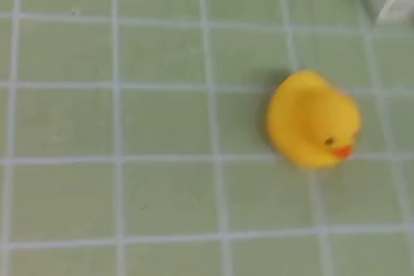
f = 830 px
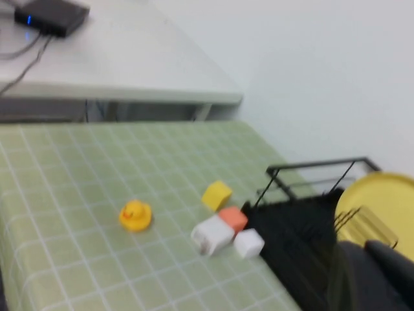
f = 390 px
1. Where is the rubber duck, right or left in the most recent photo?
left
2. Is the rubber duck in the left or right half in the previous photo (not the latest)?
right
